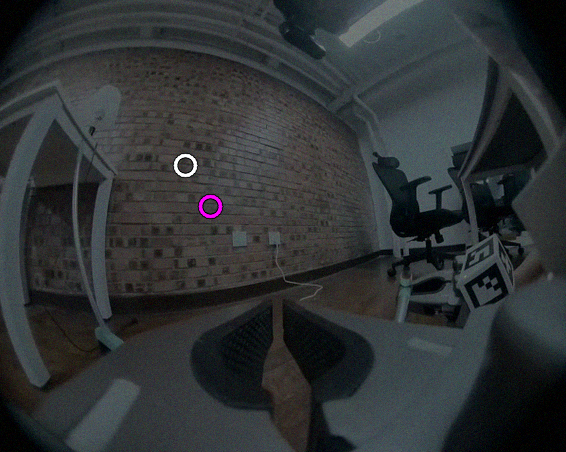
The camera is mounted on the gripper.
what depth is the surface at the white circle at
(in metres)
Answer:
0.72
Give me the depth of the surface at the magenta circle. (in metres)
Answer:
0.78
